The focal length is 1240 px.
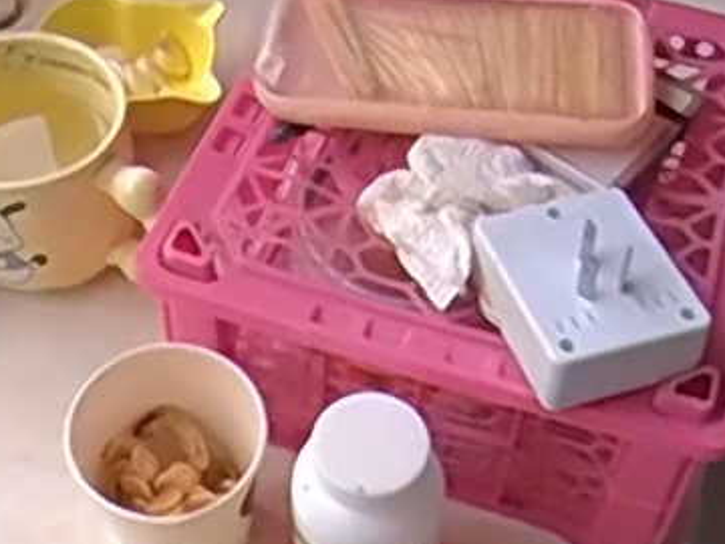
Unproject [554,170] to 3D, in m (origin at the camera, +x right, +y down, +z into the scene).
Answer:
(0.075, -0.039, 0.485)

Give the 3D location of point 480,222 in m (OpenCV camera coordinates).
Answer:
(0.042, -0.018, 0.445)

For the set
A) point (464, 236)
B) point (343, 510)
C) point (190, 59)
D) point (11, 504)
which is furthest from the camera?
point (190, 59)

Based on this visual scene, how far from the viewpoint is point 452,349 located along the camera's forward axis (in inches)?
17.34

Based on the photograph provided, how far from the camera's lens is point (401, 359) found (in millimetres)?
441

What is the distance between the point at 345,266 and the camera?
1.550 feet

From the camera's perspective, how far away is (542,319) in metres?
0.417

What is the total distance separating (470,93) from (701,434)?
0.160 metres

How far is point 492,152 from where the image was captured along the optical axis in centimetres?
47.8

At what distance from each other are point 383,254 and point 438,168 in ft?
0.128

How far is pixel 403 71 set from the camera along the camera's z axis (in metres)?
0.503

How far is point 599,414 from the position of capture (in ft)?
1.397

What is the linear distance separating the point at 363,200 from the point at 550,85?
9.1 centimetres

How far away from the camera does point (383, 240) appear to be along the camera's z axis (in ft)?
1.538

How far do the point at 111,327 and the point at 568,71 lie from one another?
0.230 metres

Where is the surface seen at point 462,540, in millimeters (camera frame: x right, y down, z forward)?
(40, 108, 498)

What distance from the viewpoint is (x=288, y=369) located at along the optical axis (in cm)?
50.5

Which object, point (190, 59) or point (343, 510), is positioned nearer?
point (343, 510)

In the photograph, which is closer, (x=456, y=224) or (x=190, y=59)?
(x=456, y=224)

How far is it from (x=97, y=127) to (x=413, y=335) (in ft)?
0.683

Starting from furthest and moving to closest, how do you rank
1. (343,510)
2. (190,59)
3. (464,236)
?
(190,59)
(464,236)
(343,510)

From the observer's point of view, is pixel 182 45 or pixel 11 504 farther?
pixel 182 45

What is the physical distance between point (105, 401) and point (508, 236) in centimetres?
19.4
